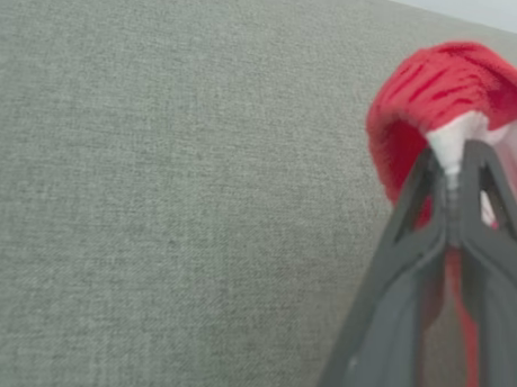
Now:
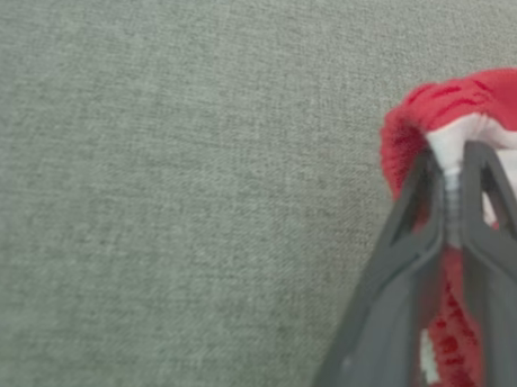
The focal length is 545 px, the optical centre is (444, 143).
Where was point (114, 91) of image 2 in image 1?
[39, 100]
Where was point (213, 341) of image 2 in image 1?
[125, 252]
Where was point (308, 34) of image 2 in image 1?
[188, 61]
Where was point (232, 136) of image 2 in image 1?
[131, 128]
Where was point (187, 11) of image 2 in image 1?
[91, 47]
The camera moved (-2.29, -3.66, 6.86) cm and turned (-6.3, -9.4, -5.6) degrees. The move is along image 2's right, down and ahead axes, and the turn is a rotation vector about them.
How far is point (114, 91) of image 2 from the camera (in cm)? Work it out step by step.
Same point in image 1: (39, 100)
Lens distortion: too large to triangulate
Depth: about 14.2 cm
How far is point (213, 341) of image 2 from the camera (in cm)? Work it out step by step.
Same point in image 1: (125, 252)
Lens distortion: small
Corrected for the turn = (125, 252) rotated by (6.3, 9.4, 5.6) degrees = (233, 160)
Disparity in y = 160 - 341 = -181 px
Pixels from centre = 160 - 143 = 17 px
Depth = (focal length * move down - pixels from centre * move ahead) / disparity = (545 * (-3.66) - 17 * 6.86) / (-181) = (-1994.7 - 116.62) / (-181) = -2111.32 / (-181) = 11.7 cm
